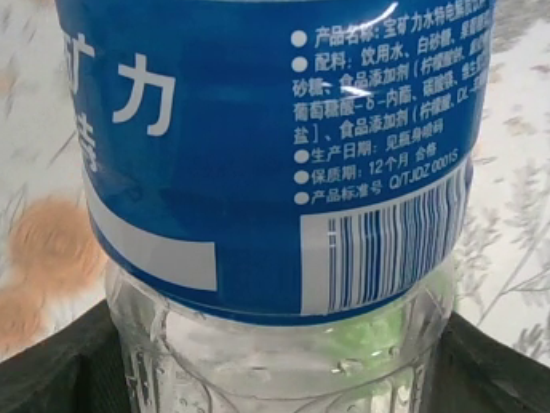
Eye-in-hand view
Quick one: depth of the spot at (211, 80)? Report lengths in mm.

Approximately 70 mm

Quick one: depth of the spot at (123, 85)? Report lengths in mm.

Approximately 75 mm

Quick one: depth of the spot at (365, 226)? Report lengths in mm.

Approximately 79 mm

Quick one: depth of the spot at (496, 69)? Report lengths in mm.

Approximately 303 mm

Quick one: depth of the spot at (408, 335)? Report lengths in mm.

Approximately 106 mm

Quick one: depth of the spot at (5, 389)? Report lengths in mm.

Approximately 86 mm

